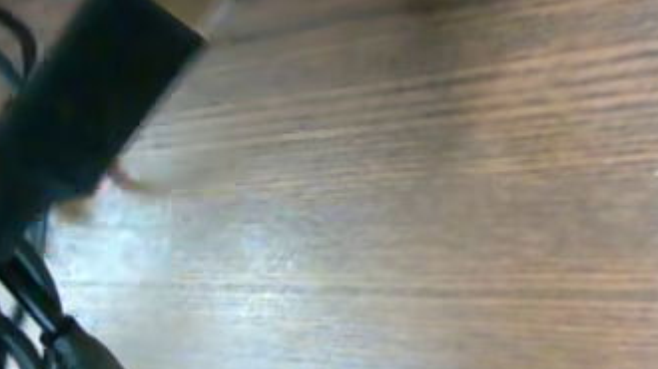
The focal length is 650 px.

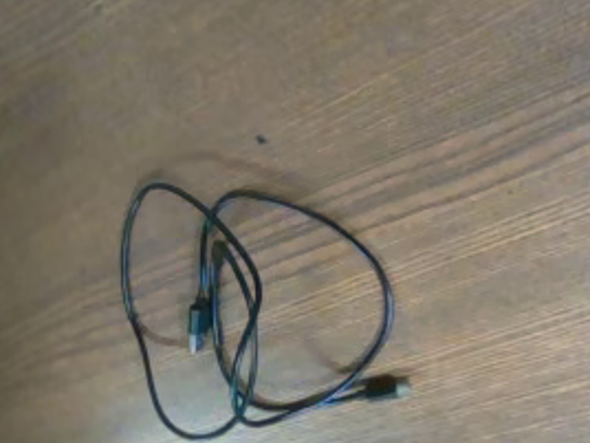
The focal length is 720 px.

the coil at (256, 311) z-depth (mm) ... 394
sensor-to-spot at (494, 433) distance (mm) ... 368
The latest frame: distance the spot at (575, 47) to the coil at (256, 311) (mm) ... 200
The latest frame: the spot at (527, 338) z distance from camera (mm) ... 356
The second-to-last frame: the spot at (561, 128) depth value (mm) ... 123
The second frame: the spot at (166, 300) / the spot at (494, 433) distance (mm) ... 189
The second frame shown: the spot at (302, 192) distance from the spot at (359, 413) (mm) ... 122
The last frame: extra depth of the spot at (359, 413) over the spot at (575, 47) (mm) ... 60
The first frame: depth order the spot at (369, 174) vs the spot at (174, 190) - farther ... spot at (174, 190)
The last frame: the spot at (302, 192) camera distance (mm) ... 375
